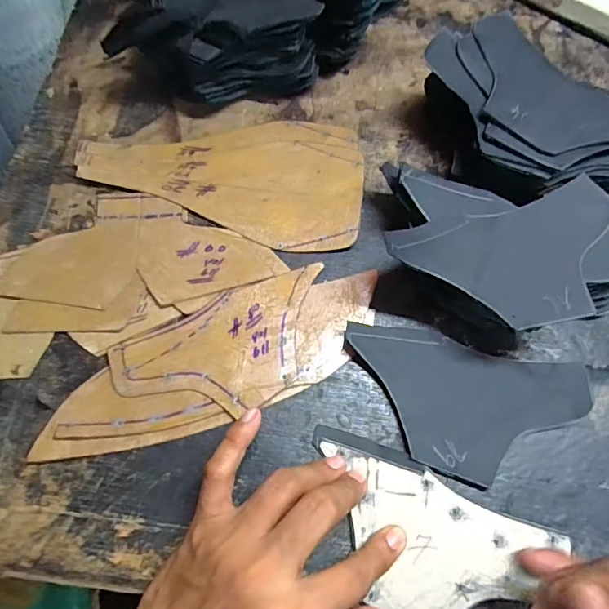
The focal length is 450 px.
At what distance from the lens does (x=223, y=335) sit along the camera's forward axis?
0.963 feet

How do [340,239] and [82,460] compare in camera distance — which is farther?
[340,239]

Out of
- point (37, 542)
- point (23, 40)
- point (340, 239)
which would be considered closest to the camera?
point (37, 542)

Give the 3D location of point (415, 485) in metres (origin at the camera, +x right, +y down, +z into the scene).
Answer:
(0.064, 0.105, 0.262)

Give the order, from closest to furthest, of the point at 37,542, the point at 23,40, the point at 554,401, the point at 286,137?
the point at 37,542 < the point at 554,401 < the point at 286,137 < the point at 23,40

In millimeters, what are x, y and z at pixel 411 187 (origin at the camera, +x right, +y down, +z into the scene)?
(68, -75, 289)

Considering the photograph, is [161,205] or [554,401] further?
[161,205]

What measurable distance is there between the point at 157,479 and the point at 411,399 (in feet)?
0.522

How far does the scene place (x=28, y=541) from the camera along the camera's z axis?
0.827ft

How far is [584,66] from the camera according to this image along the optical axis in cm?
38.5

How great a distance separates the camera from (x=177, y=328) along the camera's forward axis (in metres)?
0.296

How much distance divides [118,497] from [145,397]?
0.058 m

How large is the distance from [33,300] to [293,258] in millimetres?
175

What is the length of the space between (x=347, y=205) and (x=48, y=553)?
28.2 centimetres

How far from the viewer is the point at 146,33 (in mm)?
304

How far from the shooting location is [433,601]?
0.242 m

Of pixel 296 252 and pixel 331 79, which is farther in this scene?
pixel 331 79

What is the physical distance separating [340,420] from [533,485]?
119mm

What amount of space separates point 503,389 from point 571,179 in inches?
5.64

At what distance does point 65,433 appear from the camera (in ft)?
0.878

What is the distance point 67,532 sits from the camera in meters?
0.255

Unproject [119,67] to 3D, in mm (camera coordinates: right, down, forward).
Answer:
(-157, -201, 384)

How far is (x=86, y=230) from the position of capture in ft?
1.060
